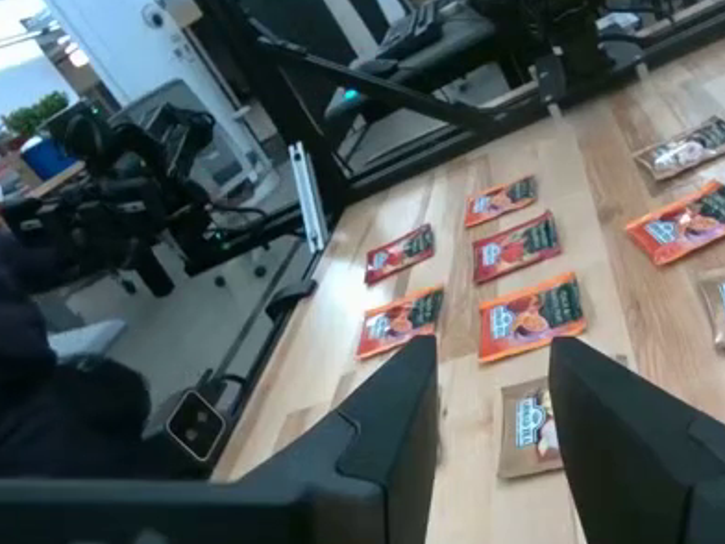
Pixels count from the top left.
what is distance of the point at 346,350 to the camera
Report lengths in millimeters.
approximately 509mm

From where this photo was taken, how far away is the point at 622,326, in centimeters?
approximately 34.9cm

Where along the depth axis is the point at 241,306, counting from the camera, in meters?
approximately 3.055m

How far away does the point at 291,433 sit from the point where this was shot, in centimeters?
approximately 45.3cm

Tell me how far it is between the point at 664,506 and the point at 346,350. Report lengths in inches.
approximately 17.8in

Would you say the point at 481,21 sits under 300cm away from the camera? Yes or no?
yes

